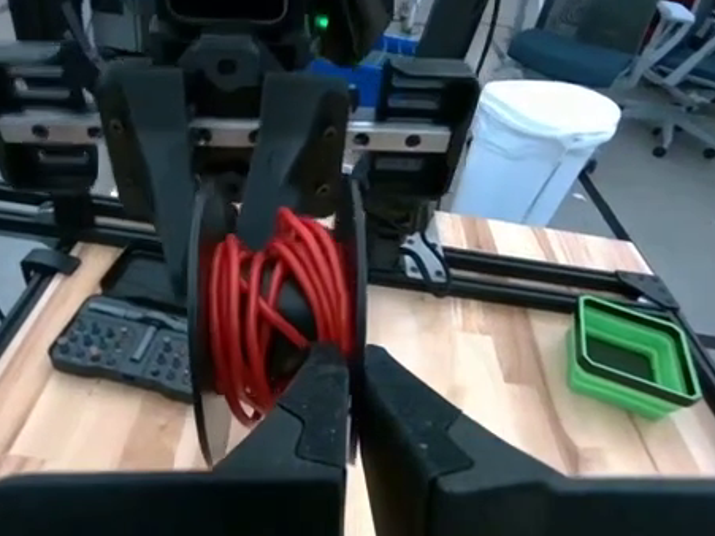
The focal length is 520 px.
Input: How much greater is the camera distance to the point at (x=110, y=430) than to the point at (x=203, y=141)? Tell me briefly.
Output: Approximately 0.224m.
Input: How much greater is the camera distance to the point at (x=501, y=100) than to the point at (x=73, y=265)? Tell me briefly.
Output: Approximately 1.096m.
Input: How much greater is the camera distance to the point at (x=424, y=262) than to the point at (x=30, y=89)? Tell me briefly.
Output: Approximately 0.440m.
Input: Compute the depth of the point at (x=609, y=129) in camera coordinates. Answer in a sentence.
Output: The point at (x=609, y=129) sits about 1.648m away.
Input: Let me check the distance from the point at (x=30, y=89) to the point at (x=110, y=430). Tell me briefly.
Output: Around 0.325m.
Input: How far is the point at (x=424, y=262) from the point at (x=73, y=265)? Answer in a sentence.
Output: My estimate is 0.399m.
